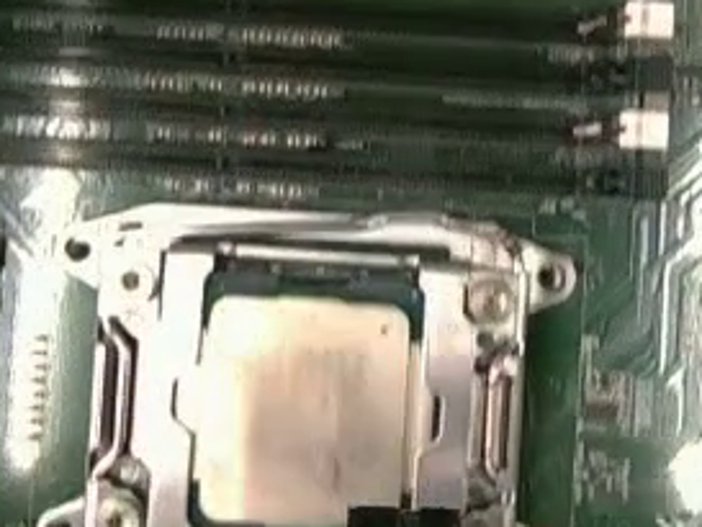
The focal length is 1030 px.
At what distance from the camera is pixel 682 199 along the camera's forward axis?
0.669ft

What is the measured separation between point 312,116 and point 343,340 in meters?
0.044

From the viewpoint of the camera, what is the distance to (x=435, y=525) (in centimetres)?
15.9

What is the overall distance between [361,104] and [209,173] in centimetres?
3.3

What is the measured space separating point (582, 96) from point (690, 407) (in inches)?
2.58

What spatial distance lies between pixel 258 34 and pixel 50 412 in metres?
0.085

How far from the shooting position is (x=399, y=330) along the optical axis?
0.196 meters

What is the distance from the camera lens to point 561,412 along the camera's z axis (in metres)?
0.206

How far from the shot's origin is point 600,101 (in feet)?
0.641

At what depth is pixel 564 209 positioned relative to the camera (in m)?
0.203

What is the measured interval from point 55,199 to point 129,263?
2.1 cm

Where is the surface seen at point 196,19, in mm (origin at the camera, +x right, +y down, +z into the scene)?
(-31, -48, 198)

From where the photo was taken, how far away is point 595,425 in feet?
0.677

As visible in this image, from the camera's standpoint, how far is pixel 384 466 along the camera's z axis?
0.198m

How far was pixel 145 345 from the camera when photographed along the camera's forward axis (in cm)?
19.8

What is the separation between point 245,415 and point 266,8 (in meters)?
0.079

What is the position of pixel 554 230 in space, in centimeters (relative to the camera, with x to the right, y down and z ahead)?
(4.0, -0.7, 20.4)

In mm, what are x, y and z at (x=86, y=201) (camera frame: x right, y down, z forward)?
(-52, -12, 202)
